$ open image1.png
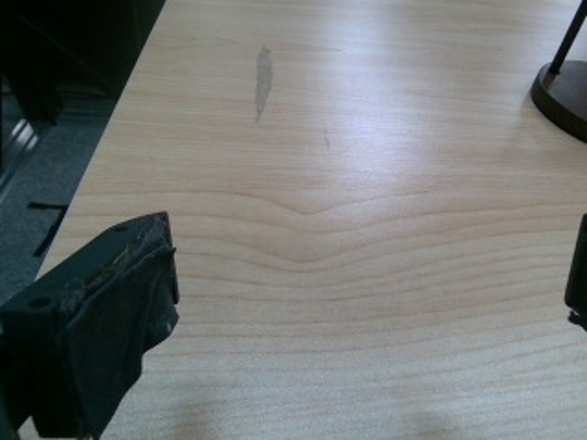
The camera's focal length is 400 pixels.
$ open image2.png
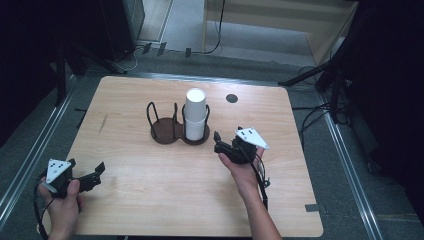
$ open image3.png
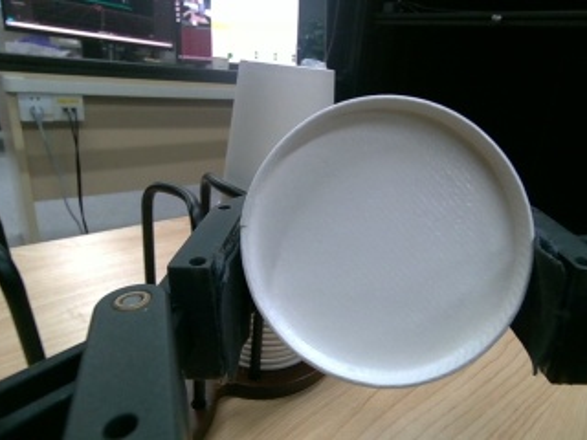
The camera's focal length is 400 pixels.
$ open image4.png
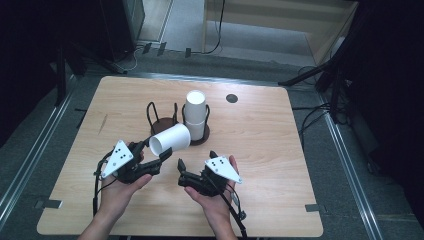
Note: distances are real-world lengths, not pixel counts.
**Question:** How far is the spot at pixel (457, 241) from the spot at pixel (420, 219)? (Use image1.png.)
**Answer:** 0.018m

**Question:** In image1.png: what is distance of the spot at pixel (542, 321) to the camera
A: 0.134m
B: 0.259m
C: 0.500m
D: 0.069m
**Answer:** A

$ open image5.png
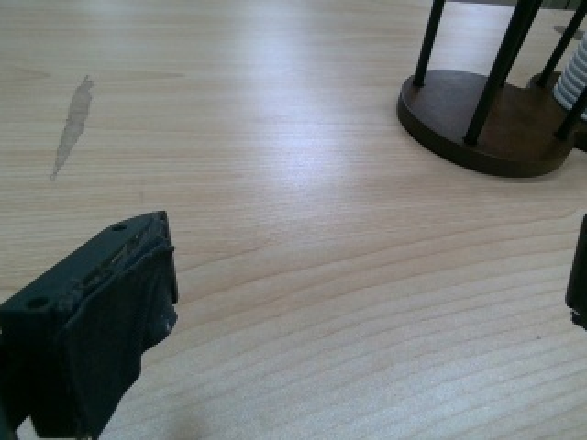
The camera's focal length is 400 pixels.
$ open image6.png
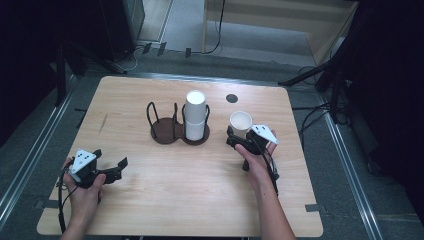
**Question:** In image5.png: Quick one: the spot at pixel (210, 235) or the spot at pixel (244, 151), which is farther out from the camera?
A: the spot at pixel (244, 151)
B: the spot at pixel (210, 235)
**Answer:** A

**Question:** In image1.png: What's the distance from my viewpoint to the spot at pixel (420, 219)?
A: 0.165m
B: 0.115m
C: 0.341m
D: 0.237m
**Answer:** A

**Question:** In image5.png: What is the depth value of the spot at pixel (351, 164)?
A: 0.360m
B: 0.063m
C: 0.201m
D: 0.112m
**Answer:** C

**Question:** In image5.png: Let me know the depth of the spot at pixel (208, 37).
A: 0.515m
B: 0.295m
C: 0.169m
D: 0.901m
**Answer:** B

